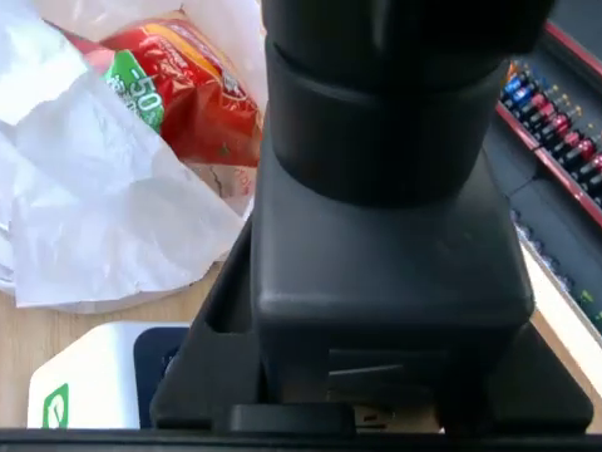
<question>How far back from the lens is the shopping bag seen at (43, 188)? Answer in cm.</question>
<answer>12.4 centimetres</answer>
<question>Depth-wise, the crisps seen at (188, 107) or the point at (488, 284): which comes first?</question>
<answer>the point at (488, 284)</answer>
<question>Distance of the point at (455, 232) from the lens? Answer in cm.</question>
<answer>6.6 centimetres</answer>
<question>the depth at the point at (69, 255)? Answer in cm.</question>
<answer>13.1 centimetres</answer>
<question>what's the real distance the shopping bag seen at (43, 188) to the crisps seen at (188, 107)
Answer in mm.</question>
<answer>141 millimetres</answer>
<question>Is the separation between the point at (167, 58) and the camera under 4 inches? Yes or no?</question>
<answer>no</answer>
